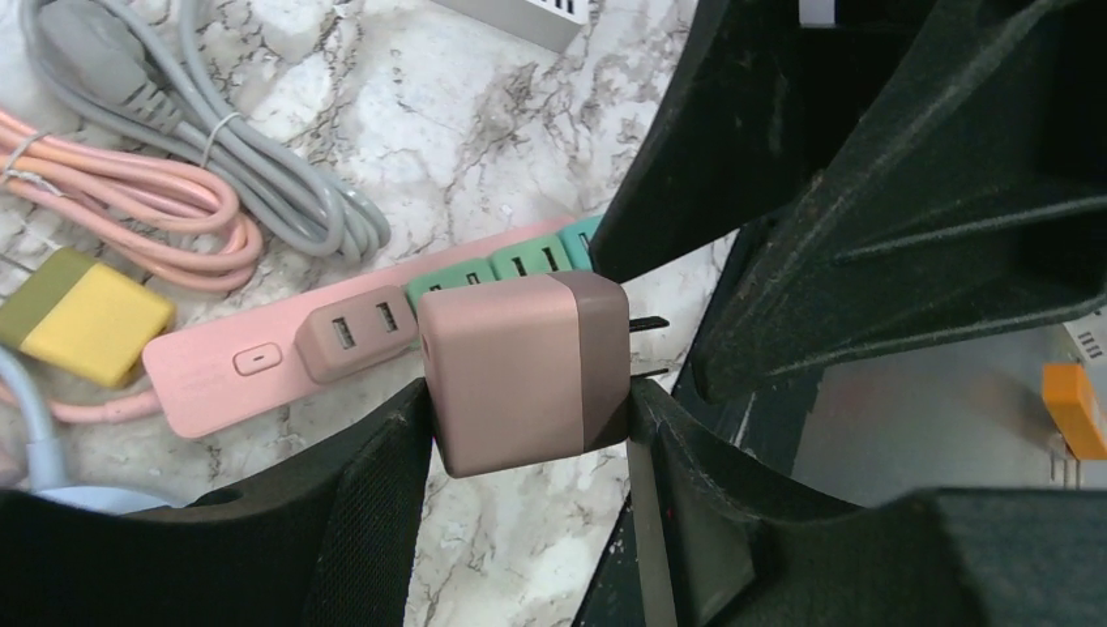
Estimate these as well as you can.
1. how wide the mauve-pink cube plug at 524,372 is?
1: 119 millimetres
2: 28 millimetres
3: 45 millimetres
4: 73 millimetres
3: 45 millimetres
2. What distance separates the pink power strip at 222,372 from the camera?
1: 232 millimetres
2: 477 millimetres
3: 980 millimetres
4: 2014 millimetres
1: 232 millimetres
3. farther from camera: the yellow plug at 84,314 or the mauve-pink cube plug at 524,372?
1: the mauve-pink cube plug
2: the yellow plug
2: the yellow plug
